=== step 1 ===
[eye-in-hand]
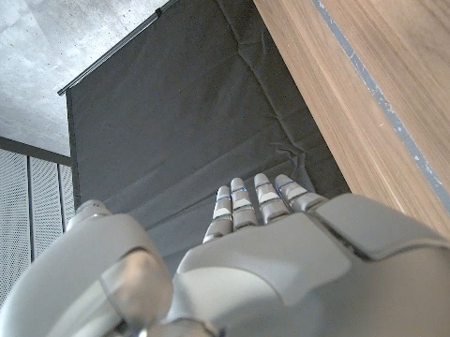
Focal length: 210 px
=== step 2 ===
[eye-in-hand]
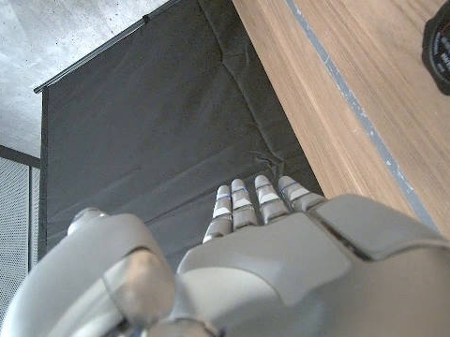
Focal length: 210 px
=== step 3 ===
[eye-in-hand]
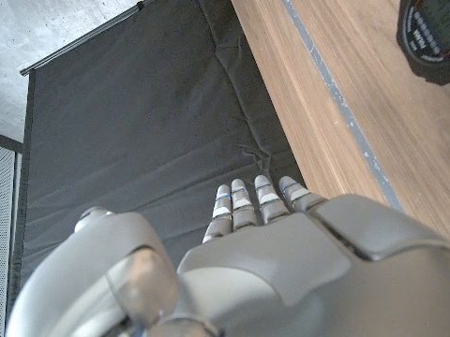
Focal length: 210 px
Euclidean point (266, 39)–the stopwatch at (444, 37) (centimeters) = 40.3
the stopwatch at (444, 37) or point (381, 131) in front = stopwatch at (444, 37)
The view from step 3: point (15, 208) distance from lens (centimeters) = 124.5
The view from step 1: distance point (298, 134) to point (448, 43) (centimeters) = 38.6
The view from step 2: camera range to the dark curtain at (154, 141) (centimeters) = 66.8
